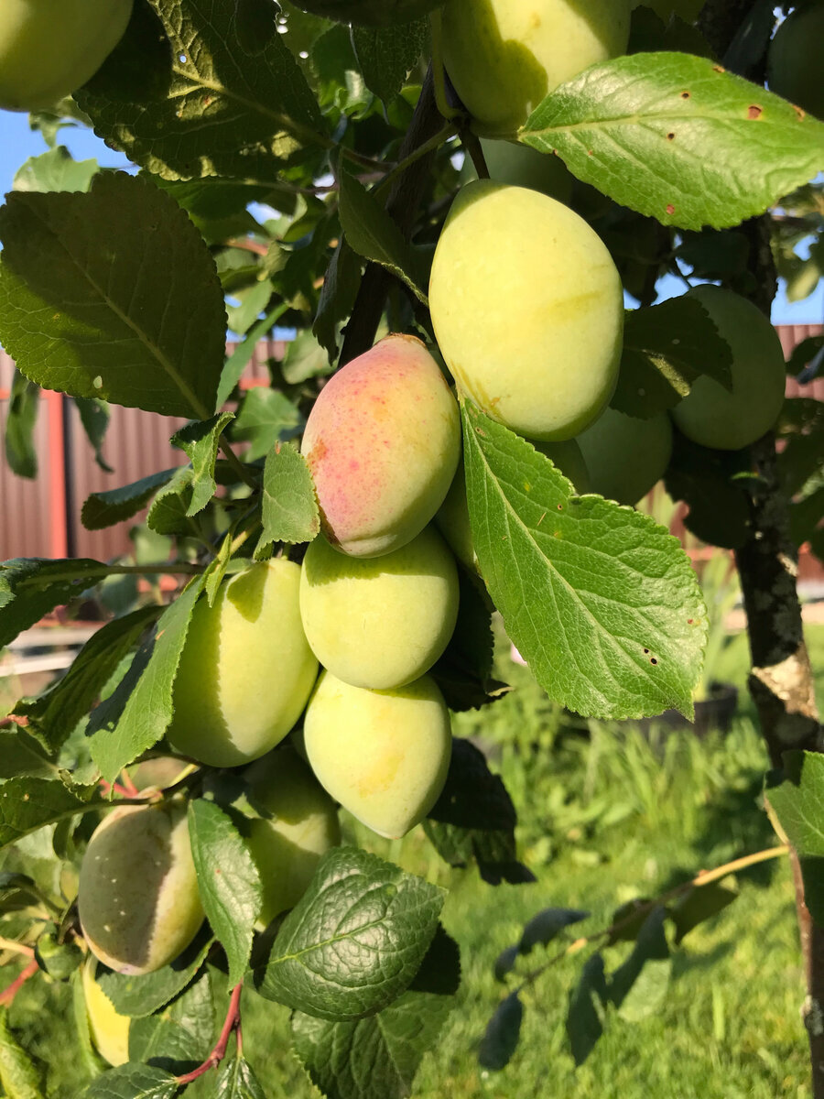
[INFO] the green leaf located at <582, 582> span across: 3 centimetres
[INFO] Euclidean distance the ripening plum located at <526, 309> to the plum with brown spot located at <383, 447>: 4 centimetres
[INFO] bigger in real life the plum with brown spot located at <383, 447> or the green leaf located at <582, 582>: the green leaf
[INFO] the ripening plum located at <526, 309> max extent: 5 centimetres
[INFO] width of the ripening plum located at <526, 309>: 3 centimetres
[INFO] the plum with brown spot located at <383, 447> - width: 3 centimetres
